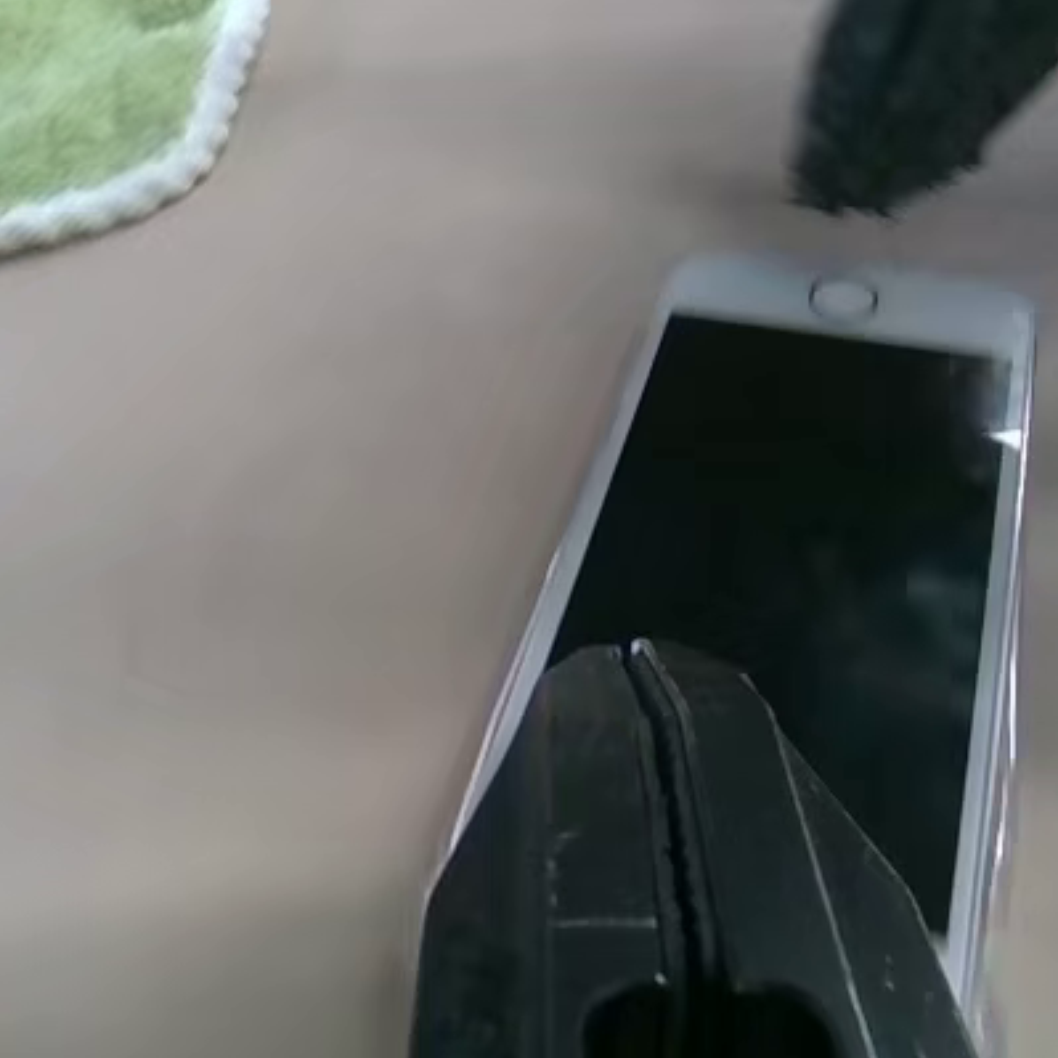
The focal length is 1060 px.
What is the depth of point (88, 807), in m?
0.120
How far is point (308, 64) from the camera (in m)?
0.234
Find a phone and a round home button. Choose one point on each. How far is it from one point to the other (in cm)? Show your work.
Phone: pixel (818, 407), depth ≈ 14.2 cm
Round home button: pixel (847, 300), depth ≈ 15.0 cm
Difference across the image ≈ 1.8 cm
Depth difference = 15.0 − 14.2 = 0.8 cm
Straight-line distance = √(difference across the image² + depth difference²) = √(1.8² + 0.8²) = 2.0 cm
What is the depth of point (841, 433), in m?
0.140
